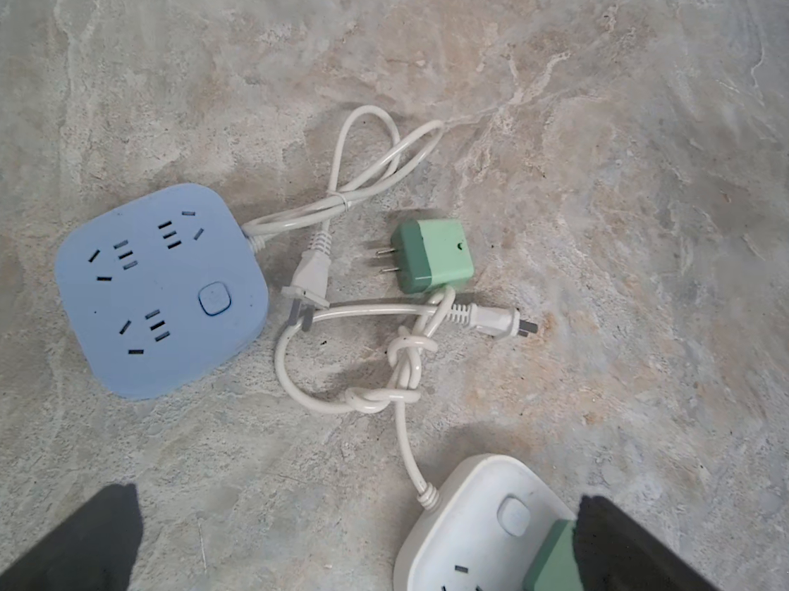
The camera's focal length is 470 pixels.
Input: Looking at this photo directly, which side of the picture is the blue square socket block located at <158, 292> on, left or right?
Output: Left
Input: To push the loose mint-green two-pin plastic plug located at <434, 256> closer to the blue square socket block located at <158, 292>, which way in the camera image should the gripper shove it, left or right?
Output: Left
